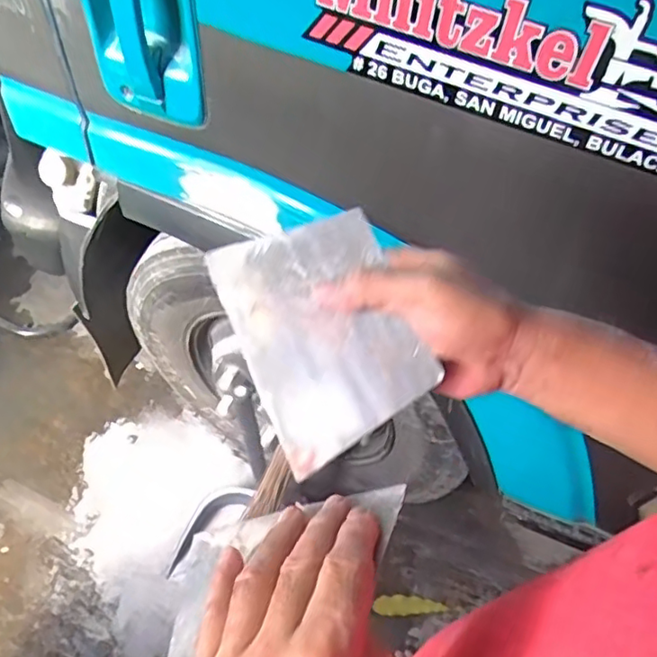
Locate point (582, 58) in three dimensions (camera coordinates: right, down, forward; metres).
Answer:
(0.195, -0.208, 0.469)

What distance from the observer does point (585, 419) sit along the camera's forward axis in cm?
36.9

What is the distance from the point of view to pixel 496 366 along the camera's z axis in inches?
13.65

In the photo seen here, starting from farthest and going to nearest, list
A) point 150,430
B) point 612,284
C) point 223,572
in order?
1. point 150,430
2. point 612,284
3. point 223,572

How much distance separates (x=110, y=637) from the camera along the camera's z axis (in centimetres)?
134.2

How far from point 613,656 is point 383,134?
490 mm

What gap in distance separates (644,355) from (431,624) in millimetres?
1195

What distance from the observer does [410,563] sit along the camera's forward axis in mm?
1436

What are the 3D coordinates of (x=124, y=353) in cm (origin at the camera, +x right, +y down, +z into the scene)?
(-50.0, 6.1, 149.7)

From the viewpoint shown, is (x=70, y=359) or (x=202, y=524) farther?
(x=70, y=359)

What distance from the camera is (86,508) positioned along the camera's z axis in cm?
154.2

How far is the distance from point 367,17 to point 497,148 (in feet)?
0.532

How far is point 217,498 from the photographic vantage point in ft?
4.835

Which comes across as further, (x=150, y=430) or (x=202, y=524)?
(x=150, y=430)

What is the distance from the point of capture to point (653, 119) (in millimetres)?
474

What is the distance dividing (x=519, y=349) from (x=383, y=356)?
0.076 meters

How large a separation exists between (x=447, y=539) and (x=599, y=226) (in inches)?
43.04

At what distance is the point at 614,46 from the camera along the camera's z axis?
45.3cm

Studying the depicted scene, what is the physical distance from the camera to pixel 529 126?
0.524m

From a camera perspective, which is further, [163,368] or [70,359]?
[70,359]

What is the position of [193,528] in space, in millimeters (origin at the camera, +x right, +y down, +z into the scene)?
(-320, 477, 1453)

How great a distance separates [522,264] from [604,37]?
251 mm

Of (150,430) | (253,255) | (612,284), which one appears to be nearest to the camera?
(253,255)
